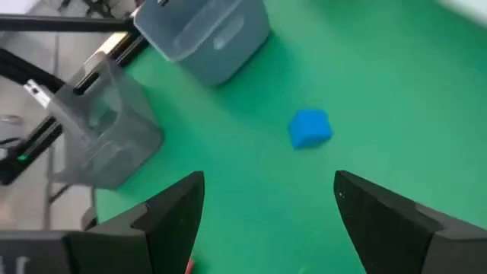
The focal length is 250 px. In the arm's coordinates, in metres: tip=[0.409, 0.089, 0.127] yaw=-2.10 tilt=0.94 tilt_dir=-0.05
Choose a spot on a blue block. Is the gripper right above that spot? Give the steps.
Blue block: at (310, 128)
Spot straight below the gripper: (338, 214)
Offset right in the image ≈ -0.010 m
Offset up in the image ≈ 0.078 m
Image right, in the arm's axes = (cos(yaw), sin(yaw)) = (cos(-2.10), sin(-2.10)) = (-0.505, -0.863)
Image up, in the arm's axes = (-sin(yaw), cos(yaw)) = (0.863, -0.505)
Move = offset right × image right + offset up × image up = -0.010 × (-0.505, -0.863) + 0.078 × (0.863, -0.505) = (0.072, -0.031) m
New position = tip + move = (0.409, 0.089) + (0.072, -0.031) = (0.481, 0.058) m
Distance to move = √(0.072² + (-0.031)²) = 0.078 m
Lined up (within 0.02 m)? 0.078 ≥ 0.02, so no
